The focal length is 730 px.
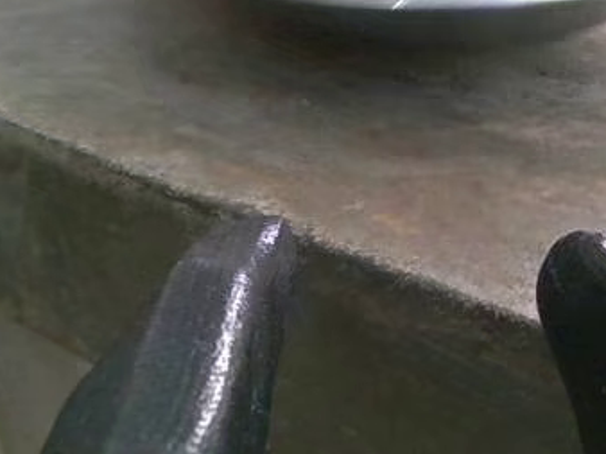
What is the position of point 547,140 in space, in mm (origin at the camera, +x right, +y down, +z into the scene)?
(61, -21, 176)

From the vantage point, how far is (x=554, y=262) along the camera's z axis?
0.313ft

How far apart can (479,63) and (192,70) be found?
8.5 centimetres

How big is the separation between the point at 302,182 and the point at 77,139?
5.7 cm

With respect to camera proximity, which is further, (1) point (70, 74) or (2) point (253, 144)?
(1) point (70, 74)

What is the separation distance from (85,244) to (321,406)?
0.072 metres

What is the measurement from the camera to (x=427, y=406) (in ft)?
0.477

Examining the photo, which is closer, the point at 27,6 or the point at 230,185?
the point at 230,185

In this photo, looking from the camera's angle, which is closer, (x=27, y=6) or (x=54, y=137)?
(x=54, y=137)

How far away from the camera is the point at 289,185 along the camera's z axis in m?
0.158

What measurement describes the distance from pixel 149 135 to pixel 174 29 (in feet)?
0.233

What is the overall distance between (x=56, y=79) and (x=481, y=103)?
4.56 inches

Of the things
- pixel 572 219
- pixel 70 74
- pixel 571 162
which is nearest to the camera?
pixel 572 219

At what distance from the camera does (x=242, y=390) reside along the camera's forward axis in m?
0.068

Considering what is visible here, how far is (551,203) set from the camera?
153 millimetres

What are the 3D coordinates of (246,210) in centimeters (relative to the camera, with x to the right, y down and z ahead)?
(-1.1, -0.3, 15.1)

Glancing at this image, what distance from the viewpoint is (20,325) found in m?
0.237

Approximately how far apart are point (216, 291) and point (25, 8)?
0.216m

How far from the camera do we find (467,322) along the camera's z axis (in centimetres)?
12.9

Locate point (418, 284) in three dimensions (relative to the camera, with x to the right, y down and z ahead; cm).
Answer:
(2.1, 1.0, 13.3)

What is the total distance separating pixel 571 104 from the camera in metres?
0.193

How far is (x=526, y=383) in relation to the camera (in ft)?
0.418

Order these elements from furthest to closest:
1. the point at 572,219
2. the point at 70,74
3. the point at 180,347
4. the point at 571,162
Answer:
the point at 70,74 → the point at 571,162 → the point at 572,219 → the point at 180,347
